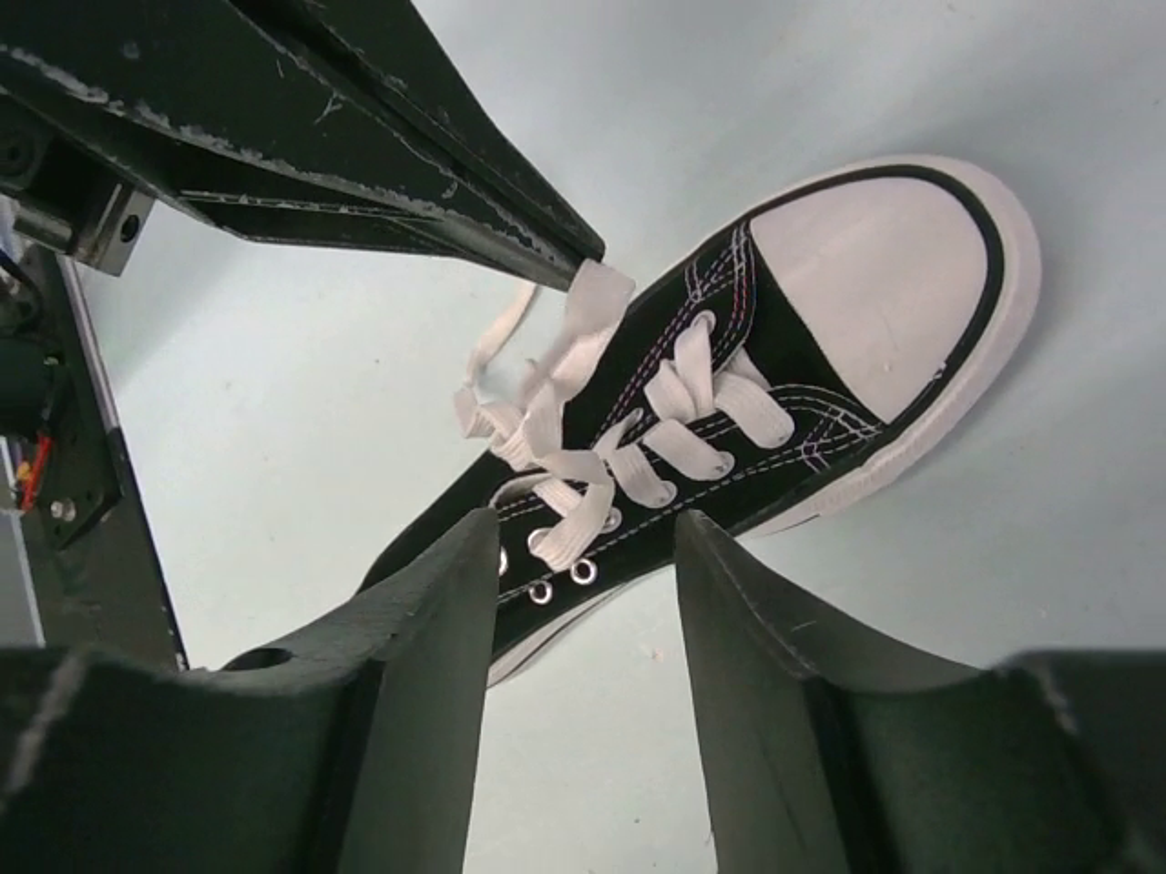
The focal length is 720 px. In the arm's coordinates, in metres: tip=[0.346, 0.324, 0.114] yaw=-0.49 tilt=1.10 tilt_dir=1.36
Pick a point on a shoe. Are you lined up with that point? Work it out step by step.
Shoe: pixel (811, 350)
Going straight down, the gripper lands at: (673, 526)
Error right in the picture ~ 0.039 m
Error up in the picture ~ 0.044 m
Picture right, in the arm's axes = (cos(yaw), sin(yaw)) = (cos(-0.49), sin(-0.49)) = (0.882, -0.471)
Picture up, in the arm's axes = (-sin(yaw), cos(yaw)) = (0.471, 0.882)
Move = error right * picture right + error up * picture up = 0.039 * (0.882, -0.471) + 0.044 * (0.471, 0.882) = (0.055, 0.020) m
New position = tip + move = (0.346, 0.324) + (0.055, 0.020) = (0.401, 0.344) m
Distance to move = sqrt(0.055**2 + 0.020**2) = 0.059 m
Lined up (within 0.02 m)? 0.059 >= 0.02, so no
